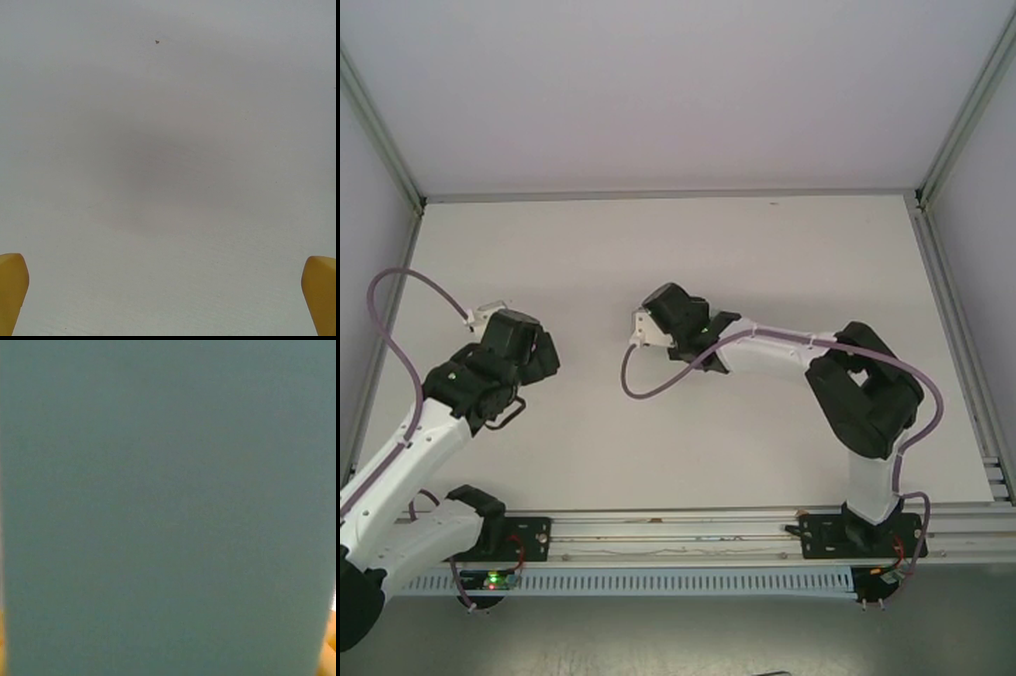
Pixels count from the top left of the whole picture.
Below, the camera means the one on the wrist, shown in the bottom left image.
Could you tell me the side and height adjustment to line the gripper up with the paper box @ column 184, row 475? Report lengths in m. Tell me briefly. Approximately 0.001 m right and 0.051 m up.
